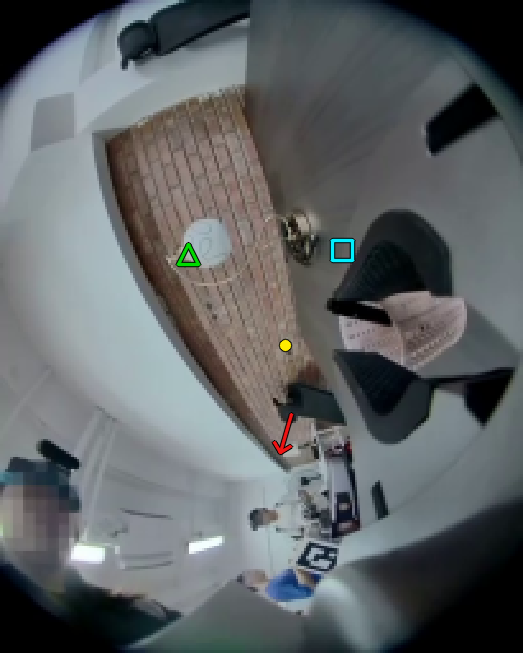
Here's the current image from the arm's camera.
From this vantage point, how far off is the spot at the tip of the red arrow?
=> About 213.4 cm.
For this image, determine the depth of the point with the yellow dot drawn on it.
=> It's about 95.8 cm away.
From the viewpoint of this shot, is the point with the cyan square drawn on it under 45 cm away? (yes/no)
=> Yes.
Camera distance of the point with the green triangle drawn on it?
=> It's roughly 36.2 cm from the lens.
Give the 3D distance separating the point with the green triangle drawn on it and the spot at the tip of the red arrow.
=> Roughly 295.0 cm.
